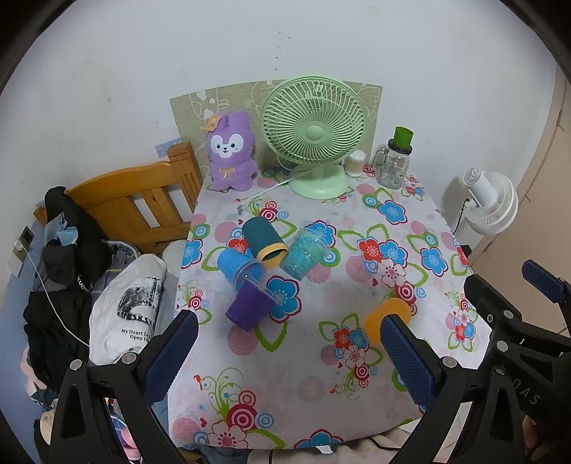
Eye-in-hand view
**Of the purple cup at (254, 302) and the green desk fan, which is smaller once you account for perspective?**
The purple cup

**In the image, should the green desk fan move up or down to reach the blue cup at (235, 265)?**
Down

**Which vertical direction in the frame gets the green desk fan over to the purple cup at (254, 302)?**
Down

